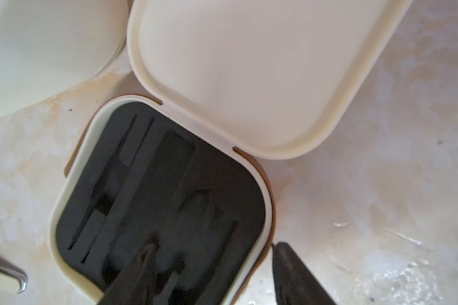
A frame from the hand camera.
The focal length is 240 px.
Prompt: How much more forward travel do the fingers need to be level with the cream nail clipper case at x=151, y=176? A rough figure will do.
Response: The cream nail clipper case at x=151, y=176 is 5 cm ahead.

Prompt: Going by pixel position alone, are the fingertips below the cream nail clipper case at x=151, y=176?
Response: Yes.

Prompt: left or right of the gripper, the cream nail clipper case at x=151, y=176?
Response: Left!

